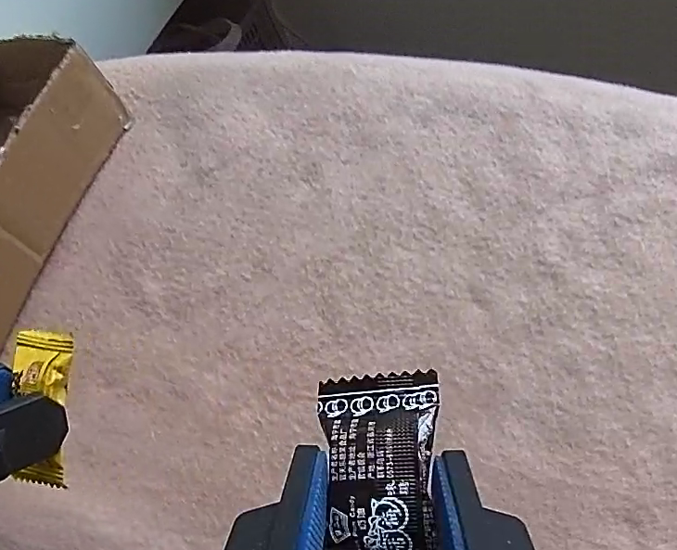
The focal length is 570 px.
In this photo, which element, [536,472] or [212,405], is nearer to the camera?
[536,472]

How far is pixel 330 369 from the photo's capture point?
245 mm

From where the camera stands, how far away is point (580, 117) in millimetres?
270

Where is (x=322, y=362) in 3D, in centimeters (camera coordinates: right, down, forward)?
(-0.7, 3.8, 24.8)

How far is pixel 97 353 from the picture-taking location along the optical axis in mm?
283

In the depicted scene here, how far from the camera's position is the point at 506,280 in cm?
24.2

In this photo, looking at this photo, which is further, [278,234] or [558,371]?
[278,234]

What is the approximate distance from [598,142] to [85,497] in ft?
1.015

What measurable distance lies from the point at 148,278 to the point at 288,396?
0.355 feet

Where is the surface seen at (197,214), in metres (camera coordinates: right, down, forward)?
(-0.077, -0.034, 0.307)

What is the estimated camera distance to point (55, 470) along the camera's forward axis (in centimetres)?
17.6

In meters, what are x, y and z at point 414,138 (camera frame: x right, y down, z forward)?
(0.039, -0.071, 0.291)

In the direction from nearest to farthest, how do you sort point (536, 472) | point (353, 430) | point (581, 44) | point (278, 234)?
point (353, 430)
point (536, 472)
point (278, 234)
point (581, 44)

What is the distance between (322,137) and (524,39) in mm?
506

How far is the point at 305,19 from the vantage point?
79.1 cm

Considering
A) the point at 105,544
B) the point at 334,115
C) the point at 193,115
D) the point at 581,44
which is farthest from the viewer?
the point at 581,44

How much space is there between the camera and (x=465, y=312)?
0.241m

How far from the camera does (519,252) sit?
0.246 meters

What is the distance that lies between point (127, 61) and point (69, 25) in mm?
168

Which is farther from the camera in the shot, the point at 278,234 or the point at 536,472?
the point at 278,234

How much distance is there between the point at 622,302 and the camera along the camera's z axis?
223 mm

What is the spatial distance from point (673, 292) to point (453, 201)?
0.363 feet

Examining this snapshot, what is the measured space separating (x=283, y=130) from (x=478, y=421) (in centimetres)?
19.3
